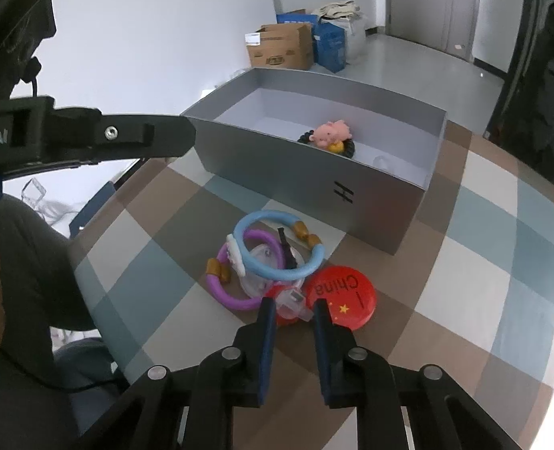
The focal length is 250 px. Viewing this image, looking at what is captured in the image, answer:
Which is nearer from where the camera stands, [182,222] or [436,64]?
[182,222]

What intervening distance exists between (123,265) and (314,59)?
1.26m

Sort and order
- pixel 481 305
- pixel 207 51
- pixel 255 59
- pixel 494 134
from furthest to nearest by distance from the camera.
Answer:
pixel 255 59
pixel 207 51
pixel 494 134
pixel 481 305

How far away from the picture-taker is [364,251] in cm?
15.1

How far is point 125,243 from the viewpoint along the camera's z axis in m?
0.19

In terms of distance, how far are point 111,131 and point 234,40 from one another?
1178 millimetres

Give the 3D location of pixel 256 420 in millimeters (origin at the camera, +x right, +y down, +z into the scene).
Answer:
(-14, 105, 103)

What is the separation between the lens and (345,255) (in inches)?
5.98

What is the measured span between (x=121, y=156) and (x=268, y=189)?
11.2cm

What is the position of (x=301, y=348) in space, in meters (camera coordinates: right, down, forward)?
(0.013, 0.068, 0.124)

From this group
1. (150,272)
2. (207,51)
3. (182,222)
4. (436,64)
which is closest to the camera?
(150,272)

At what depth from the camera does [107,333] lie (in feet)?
0.47

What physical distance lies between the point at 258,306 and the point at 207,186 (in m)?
0.12

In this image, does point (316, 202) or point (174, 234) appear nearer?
point (316, 202)

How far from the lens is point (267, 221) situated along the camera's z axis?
17.6 cm

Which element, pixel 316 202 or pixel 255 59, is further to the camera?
pixel 255 59

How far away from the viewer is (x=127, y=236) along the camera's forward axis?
0.636 ft

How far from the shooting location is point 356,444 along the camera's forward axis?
86mm

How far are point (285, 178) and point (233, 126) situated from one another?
4.7 cm

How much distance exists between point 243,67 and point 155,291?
47.35 inches

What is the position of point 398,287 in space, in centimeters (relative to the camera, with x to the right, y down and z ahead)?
(7.3, 3.7, 13.3)

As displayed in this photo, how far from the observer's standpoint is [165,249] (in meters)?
0.18

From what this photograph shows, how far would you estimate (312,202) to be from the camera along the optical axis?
0.16 metres
